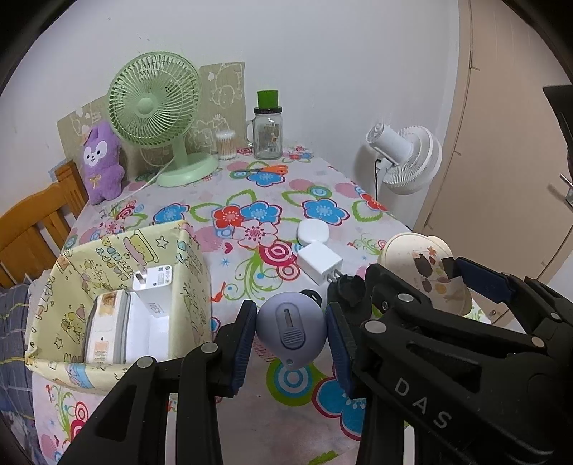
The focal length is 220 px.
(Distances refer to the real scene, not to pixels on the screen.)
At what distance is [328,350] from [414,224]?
4.620 feet

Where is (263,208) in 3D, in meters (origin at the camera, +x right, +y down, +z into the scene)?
(-0.044, -0.074, 0.383)

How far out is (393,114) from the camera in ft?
2.35

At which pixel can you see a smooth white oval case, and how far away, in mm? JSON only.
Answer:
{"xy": [312, 231], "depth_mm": 314}

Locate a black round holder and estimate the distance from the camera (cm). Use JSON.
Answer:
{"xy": [349, 286], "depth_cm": 25.7}

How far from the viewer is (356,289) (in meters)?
0.26

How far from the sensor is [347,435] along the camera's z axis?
14.3cm

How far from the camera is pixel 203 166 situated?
483 mm

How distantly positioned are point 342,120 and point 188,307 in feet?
2.58

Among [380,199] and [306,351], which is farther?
[380,199]

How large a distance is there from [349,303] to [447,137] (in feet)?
3.92

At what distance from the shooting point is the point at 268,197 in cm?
40.6

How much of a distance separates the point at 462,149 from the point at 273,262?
1.17m

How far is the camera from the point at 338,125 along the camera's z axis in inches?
27.24

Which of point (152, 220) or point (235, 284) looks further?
point (152, 220)

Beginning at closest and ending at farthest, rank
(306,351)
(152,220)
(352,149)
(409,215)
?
(306,351) < (152,220) < (352,149) < (409,215)

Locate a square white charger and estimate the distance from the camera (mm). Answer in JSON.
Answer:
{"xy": [319, 262], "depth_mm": 263}

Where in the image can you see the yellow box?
(90, 272)

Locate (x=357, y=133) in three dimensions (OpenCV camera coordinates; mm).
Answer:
(270, -452, 740)

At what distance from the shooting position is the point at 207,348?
0.247 ft

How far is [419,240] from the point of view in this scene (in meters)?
0.14
